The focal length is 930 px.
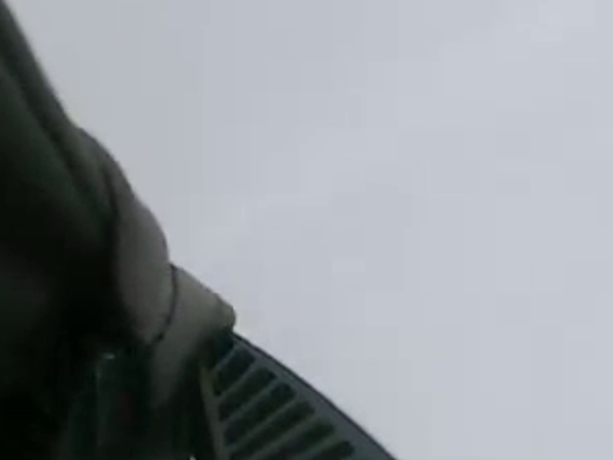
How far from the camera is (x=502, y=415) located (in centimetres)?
45.1

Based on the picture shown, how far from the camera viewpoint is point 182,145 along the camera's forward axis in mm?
490

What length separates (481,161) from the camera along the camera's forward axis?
18.36 inches

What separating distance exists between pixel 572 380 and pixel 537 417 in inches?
0.91

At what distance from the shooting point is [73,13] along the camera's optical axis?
489 mm

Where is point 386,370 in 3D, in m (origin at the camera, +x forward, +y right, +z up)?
(0.459, 0.037, -0.066)

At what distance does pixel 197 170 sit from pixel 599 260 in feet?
0.653

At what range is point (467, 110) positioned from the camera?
1.545 ft

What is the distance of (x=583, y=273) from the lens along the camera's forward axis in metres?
0.455

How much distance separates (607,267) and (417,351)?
0.095 m

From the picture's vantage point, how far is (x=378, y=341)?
0.461 meters

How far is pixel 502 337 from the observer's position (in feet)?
1.493

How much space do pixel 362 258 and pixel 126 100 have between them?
15.1 cm

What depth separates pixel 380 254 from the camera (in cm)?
46.7

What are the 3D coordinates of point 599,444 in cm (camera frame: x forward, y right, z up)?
(44.5, 12.8, -9.4)

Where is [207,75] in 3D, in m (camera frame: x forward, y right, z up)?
(0.490, -0.052, 0.082)
